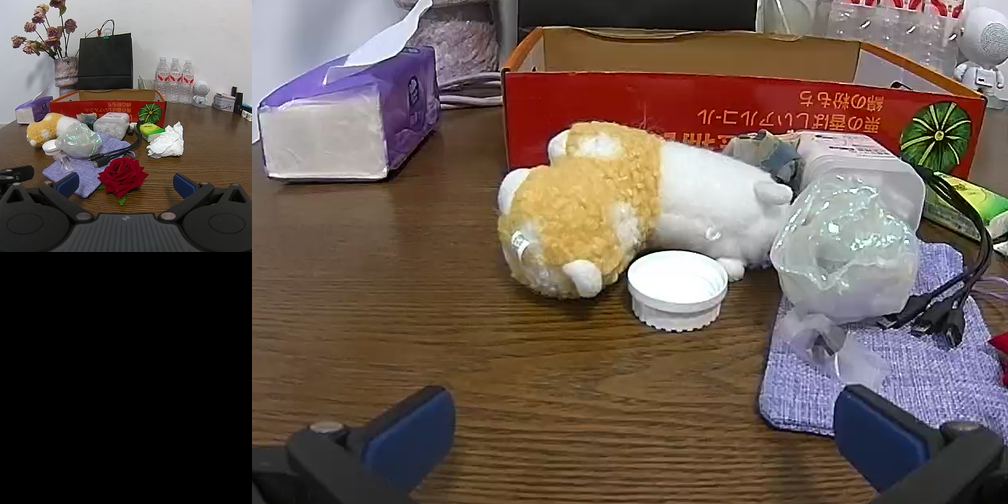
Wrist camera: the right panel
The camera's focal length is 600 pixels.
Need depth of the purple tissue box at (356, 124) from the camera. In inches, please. 14.1 in
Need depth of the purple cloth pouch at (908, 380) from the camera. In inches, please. 8.2 in
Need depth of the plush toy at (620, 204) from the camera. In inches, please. 9.9 in
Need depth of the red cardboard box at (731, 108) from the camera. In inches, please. 14.5 in
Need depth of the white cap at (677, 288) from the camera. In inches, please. 9.5 in
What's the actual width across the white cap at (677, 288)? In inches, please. 1.6 in
